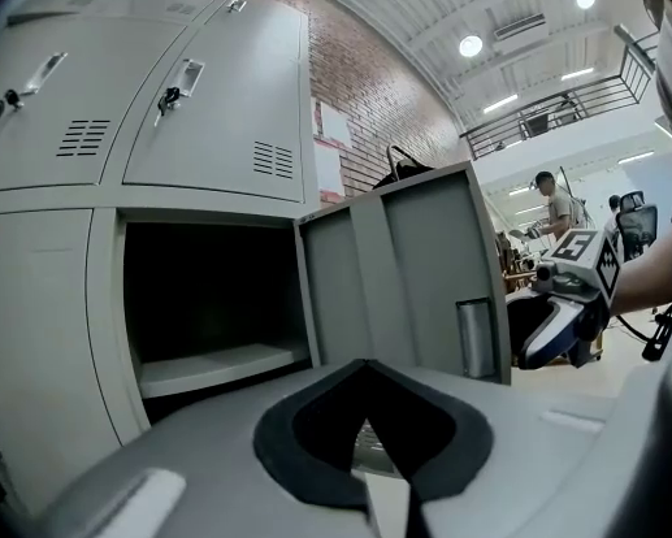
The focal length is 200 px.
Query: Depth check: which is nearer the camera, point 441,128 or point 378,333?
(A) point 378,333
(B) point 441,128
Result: (A) point 378,333
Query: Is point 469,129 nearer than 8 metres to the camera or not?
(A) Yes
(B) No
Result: (A) Yes
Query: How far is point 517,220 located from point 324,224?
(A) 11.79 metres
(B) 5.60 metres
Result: (B) 5.60 metres
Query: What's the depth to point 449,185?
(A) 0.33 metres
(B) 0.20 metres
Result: (B) 0.20 metres
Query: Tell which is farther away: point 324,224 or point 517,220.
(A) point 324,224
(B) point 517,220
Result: (B) point 517,220
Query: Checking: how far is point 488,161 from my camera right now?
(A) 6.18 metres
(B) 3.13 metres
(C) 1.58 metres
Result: (B) 3.13 metres
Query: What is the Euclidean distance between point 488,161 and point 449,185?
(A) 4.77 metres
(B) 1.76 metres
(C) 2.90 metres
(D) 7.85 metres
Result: (A) 4.77 metres
